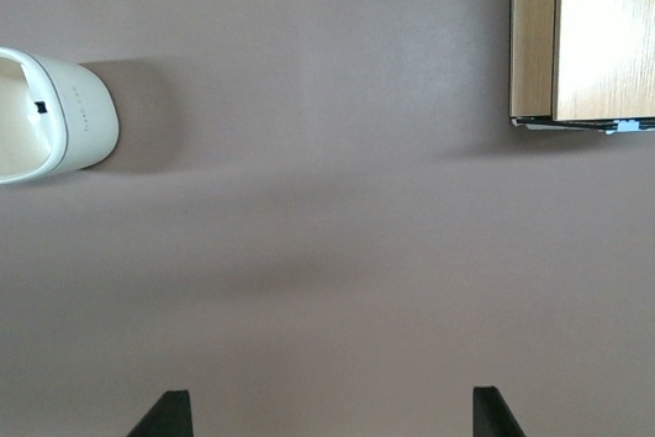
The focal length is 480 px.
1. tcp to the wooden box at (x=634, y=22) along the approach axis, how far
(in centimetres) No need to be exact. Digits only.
29
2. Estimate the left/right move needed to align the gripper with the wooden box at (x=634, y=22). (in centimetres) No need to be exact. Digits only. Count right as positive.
25
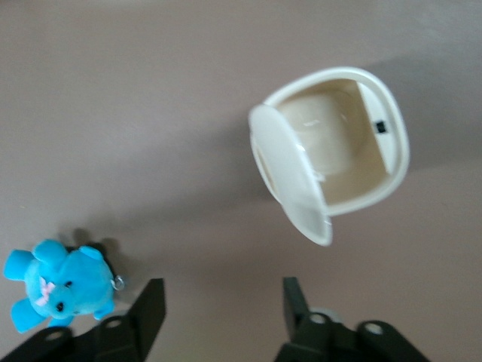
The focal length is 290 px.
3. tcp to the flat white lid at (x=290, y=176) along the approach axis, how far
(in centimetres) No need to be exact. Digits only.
9
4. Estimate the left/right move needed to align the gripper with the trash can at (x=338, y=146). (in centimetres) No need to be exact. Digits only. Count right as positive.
13
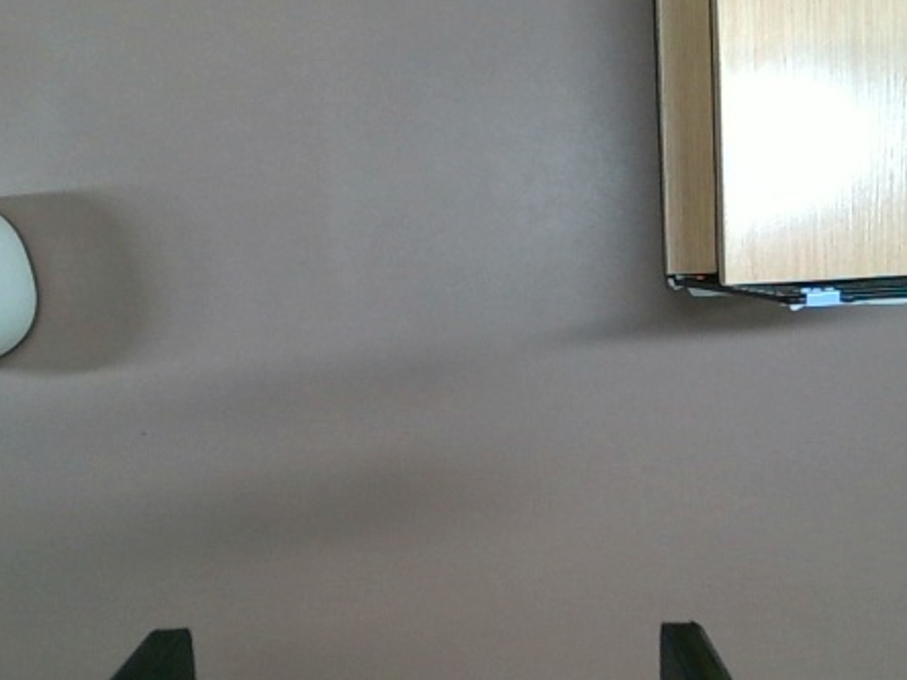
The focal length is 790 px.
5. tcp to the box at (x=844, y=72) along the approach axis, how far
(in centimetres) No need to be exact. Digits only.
31
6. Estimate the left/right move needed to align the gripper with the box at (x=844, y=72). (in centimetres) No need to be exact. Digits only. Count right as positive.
21
